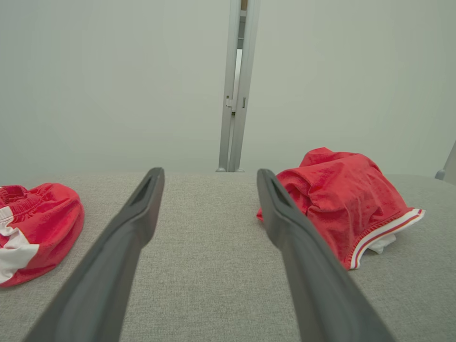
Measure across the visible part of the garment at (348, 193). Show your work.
Real span ≈ 17.6 cm
Edge pixels: (315, 149), (388, 244)
Span in the image = √((388 - 315)² + (244 - 149)²) = 120 px
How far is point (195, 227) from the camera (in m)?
0.340
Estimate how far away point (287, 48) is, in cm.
73.0
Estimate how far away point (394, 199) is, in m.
0.301
